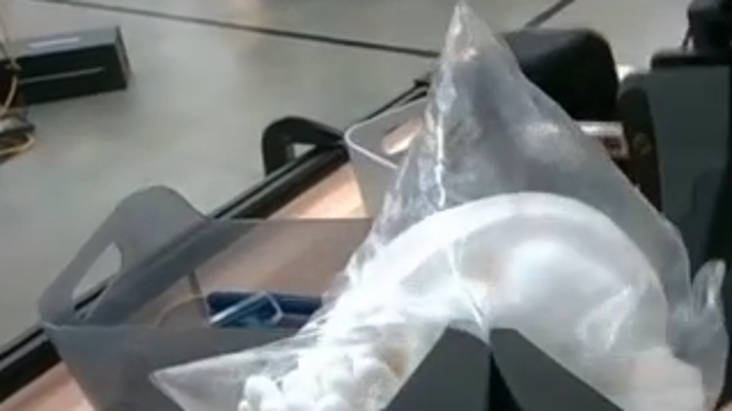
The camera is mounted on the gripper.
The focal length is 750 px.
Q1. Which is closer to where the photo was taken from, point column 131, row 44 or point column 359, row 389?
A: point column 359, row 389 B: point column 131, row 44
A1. A

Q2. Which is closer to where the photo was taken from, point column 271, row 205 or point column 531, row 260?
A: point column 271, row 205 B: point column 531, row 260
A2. B

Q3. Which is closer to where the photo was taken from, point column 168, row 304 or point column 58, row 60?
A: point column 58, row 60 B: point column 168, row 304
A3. B

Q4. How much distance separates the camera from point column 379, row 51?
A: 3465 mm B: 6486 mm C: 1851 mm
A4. A

